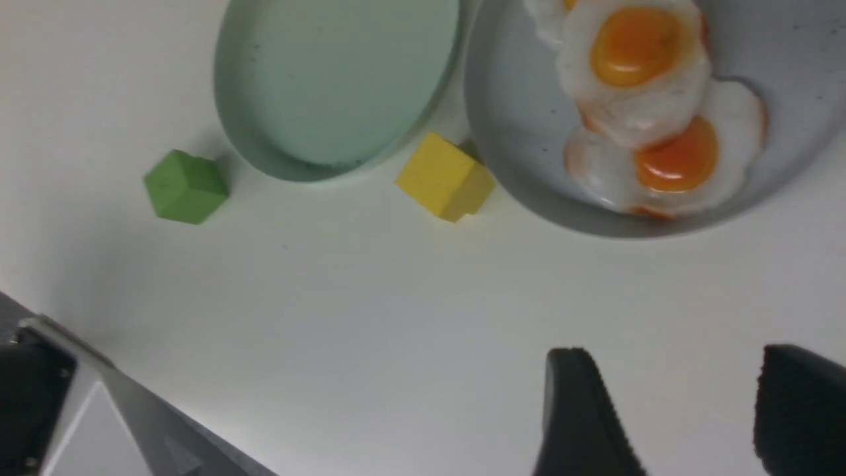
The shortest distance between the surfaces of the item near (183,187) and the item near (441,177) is 6.2 inches.
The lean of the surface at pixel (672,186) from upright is 70°.
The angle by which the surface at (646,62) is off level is 18°.
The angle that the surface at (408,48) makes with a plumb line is 89°.
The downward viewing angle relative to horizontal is 60°.
